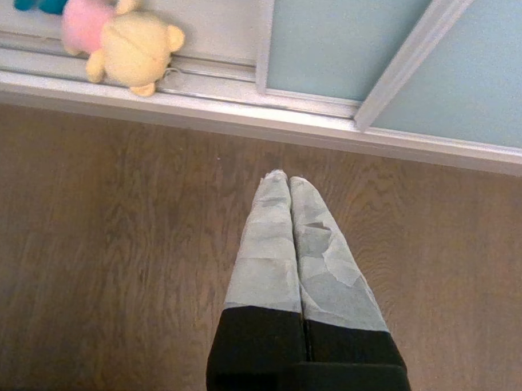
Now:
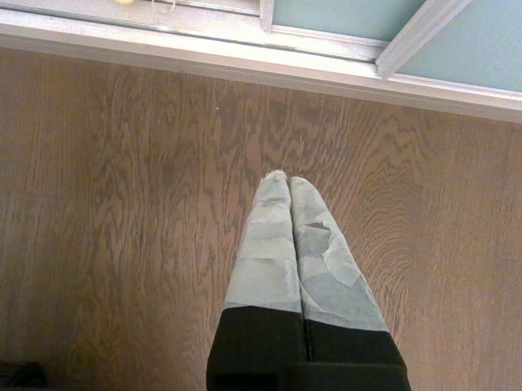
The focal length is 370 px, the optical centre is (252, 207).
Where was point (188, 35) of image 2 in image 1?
[195, 97]
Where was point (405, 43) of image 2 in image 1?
[375, 100]
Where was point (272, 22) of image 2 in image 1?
[266, 86]
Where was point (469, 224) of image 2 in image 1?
[448, 260]
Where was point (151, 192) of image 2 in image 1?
[158, 232]
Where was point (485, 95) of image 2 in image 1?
[449, 145]
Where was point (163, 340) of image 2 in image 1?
[163, 376]
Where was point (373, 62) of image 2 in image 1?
[352, 118]
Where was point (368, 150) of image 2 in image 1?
[352, 194]
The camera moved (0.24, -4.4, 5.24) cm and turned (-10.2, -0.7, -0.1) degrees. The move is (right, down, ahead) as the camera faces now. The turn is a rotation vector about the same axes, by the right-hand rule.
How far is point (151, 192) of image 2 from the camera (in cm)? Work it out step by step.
Match in image 1: (158, 232)
Lens distortion: small
Corrected for the turn = (158, 232) rotated by (10.2, 0.7, 0.1) degrees = (162, 166)
Disparity in y = 166 − 192 = -26 px
Pixels from centre = 166 − 207 = -41 px
Depth = (focal length × move down − pixels from centre × move ahead) ÷ disparity = (370 × (-4.4) − (-41) × 5.24) ÷ (-26) = (-1628 − (-214.84)) ÷ (-26) = -1413.16 ÷ (-26) = 54.4 cm
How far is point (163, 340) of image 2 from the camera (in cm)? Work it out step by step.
Match in image 1: (163, 376)
Lens distortion: small
Corrected for the turn = (163, 376) rotated by (10.2, 0.7, 0.1) degrees = (173, 301)
Disparity in y = 301 − 340 = -39 px
Pixels from centre = 301 − 207 = 94 px
Depth = (focal length × move down − pixels from centre × move ahead) ÷ disparity = (370 × (-4.4) − 94 × 5.24) ÷ (-39) = (-1628 − 492.56) ÷ (-39) = -2120.56 ÷ (-39) = 54.4 cm
